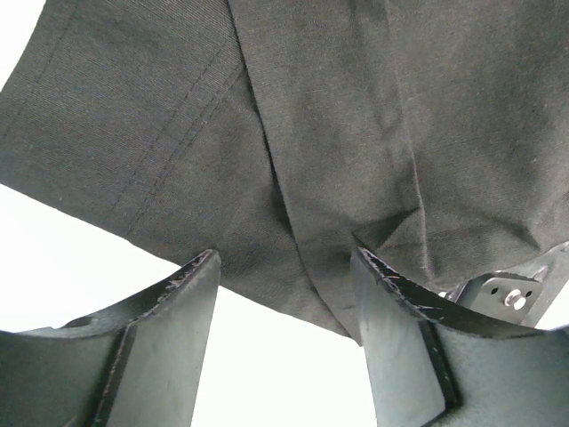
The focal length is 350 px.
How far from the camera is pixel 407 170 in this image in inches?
5.19

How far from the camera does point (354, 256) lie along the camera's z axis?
148 millimetres

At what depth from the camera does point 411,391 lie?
81mm

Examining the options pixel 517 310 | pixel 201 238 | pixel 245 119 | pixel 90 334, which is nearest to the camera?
pixel 90 334

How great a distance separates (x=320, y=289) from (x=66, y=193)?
11.8cm

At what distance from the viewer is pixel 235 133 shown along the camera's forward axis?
0.130 metres

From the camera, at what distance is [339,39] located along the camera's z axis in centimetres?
11.1

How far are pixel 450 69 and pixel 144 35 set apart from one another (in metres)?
0.102

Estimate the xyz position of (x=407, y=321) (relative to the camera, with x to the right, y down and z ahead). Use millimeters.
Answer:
(29, 25, 83)

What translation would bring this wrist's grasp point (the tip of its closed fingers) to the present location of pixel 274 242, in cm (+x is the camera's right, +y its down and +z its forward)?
(-0.4, -0.6, 1.1)

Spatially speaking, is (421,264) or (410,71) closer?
(410,71)

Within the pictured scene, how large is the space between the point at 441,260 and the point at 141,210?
0.399 feet

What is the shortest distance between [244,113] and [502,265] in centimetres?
11.7

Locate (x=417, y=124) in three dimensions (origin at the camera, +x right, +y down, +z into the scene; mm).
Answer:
(47, -33, 125)

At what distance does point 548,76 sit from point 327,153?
7.7 cm

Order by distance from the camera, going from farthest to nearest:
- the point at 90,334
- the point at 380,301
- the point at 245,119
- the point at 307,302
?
the point at 307,302 → the point at 245,119 → the point at 380,301 → the point at 90,334

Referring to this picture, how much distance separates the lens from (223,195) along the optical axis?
145 millimetres

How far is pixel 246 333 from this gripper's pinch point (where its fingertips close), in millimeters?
59

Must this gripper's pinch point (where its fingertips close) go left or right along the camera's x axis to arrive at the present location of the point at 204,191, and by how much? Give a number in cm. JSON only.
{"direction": "left", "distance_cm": 3.2}

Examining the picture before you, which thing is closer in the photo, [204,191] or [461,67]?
[461,67]

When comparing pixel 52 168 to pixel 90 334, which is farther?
pixel 52 168

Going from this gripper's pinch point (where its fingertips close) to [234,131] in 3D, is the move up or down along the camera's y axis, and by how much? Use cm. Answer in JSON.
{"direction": "up", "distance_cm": 4.9}

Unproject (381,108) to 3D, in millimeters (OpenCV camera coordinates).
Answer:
(33, -38, 123)

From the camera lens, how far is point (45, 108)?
111mm

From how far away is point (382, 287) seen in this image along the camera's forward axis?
10.4cm

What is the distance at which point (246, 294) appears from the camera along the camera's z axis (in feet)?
0.563

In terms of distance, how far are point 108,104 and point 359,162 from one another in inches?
3.61
